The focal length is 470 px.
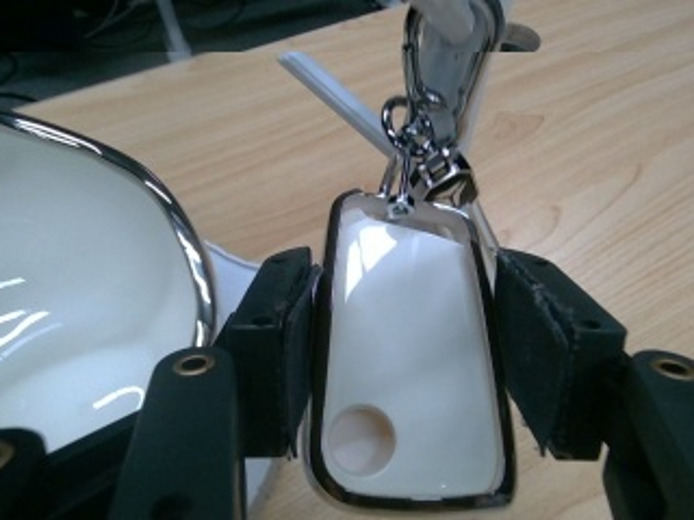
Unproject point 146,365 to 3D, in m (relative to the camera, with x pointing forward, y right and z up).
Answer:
(0.183, -0.077, -0.041)

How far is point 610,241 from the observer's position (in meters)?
0.235

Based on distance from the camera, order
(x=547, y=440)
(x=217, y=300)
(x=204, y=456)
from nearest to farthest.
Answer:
(x=204, y=456), (x=547, y=440), (x=217, y=300)

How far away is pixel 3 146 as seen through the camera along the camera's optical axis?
5.75 inches

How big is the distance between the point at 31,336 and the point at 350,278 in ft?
0.476

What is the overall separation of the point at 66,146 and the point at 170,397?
118 mm

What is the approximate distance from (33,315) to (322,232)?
128mm

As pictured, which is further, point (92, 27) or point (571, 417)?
point (92, 27)

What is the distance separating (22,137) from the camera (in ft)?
0.469

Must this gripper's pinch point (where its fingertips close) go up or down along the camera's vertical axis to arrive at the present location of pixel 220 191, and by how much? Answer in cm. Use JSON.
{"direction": "up", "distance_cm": 4.5}

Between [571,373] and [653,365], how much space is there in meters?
0.011

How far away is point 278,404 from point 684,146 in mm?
305

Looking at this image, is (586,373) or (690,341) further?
(690,341)

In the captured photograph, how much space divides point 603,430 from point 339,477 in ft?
0.135

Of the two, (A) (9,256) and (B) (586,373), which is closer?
(B) (586,373)

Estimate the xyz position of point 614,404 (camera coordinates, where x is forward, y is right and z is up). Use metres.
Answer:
(0.068, 0.039, -0.021)

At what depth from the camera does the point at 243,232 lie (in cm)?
24.4

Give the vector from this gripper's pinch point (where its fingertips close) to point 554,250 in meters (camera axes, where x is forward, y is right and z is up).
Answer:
(0.120, 0.091, 0.012)

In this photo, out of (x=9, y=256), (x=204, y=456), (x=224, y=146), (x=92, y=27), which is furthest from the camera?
(x=92, y=27)

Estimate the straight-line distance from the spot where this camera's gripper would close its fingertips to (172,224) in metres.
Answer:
0.072

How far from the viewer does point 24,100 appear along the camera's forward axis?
1.403m

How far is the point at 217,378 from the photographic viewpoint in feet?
0.215

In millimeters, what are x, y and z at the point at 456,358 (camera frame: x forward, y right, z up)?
(82, 19, -17)

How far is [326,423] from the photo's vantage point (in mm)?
77

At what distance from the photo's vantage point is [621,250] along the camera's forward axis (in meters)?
0.232

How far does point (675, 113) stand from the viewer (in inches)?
11.46

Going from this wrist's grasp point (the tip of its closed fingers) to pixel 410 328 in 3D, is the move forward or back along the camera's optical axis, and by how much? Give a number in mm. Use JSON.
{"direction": "back", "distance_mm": 28}
